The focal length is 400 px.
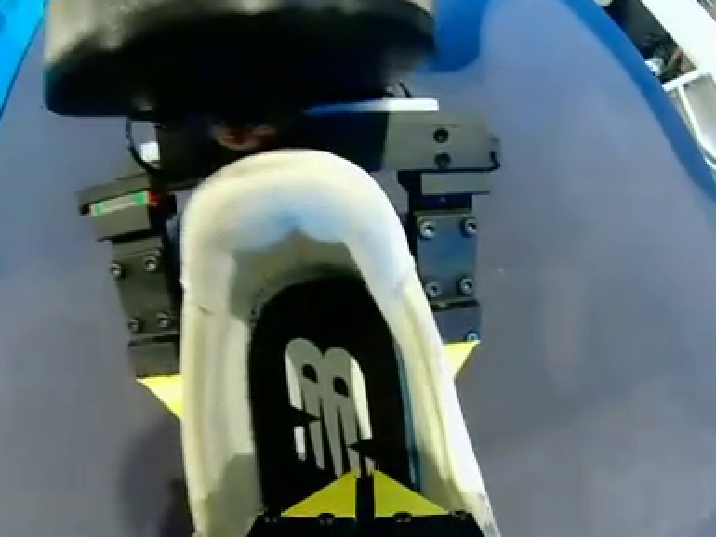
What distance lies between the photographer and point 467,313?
0.127m

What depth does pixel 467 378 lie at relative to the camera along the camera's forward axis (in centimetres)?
18.0

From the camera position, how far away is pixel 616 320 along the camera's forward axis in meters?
0.203

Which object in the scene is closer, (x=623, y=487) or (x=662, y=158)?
(x=623, y=487)

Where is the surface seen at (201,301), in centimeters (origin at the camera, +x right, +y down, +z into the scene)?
(-3.7, 0.7, 8.8)

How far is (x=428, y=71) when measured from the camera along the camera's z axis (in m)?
0.246

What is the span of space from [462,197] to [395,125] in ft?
0.102

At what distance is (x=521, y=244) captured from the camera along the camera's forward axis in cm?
20.9

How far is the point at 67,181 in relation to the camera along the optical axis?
189 millimetres

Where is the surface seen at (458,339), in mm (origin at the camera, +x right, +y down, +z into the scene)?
(34, 23, 128)

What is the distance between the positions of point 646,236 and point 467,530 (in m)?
0.258

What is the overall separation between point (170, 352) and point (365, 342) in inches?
2.66

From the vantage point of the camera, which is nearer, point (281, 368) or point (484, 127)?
point (484, 127)

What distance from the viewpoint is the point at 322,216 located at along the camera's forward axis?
7.4cm

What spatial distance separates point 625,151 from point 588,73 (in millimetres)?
89

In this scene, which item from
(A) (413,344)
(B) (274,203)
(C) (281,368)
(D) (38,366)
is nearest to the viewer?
(B) (274,203)

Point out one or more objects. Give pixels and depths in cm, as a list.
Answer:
- black insole (322, 407): 13.2 cm

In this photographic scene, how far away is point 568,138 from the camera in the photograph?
0.246 metres
